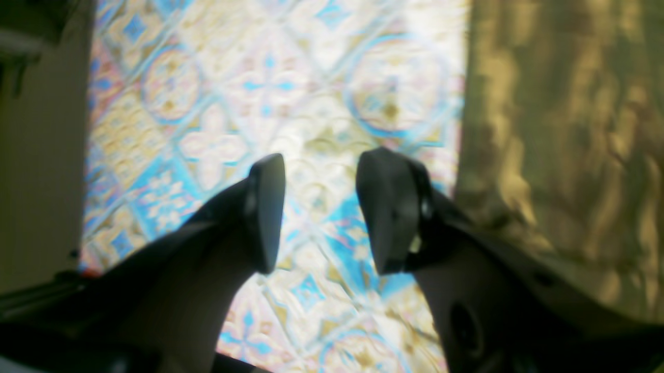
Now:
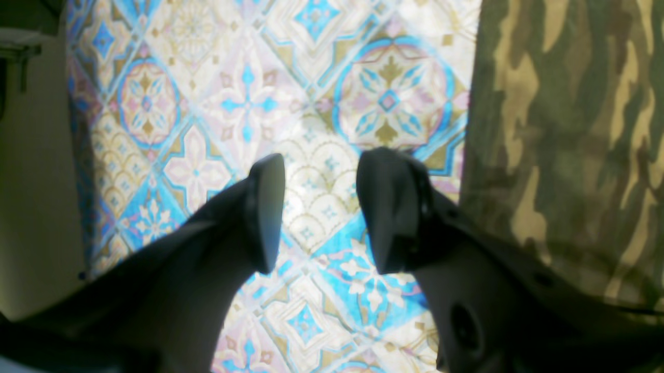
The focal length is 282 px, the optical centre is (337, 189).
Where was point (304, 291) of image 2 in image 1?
[309, 258]
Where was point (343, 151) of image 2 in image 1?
[352, 125]
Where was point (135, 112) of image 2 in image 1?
[157, 91]
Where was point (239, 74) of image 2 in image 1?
[261, 60]
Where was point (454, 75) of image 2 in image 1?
[448, 64]
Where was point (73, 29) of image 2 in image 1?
[104, 17]
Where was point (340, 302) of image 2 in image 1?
[344, 268]
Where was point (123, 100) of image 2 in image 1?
[147, 80]
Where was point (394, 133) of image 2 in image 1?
[396, 110]
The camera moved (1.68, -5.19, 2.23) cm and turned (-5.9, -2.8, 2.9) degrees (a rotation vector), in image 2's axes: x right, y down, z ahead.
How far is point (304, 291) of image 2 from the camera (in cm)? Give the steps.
In image 1: (309, 258)
Lens distortion: small
Corrected for the turn = (309, 258) rotated by (5.9, 2.8, -2.9) degrees = (326, 229)
Shift in y = 229 - 291 = -62 px
Pixels from centre = 229 - 189 = 40 px
Depth = (focal length · move down - pixels from centre · move ahead) / shift = (282 · (-5.19) - 40 · 2.23) / (-62) = (-1463.58 - 89.2) / (-62) = -1552.78 / (-62) = 25.0 cm
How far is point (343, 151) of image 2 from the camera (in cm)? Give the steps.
In image 1: (352, 125)
Lens distortion: small
Corrected for the turn = (352, 125) rotated by (5.9, 2.8, -2.9) degrees = (362, 92)
Shift in y = 92 - 151 = -59 px
Pixels from centre = 92 - 189 = -97 px
Depth = (focal length · move down - pixels from centre · move ahead) / shift = (282 · (-5.19) - (-97) · 2.23) / (-59) = (-1463.58 - (-216.31)) / (-59) = -1247.27 / (-59) = 21.1 cm
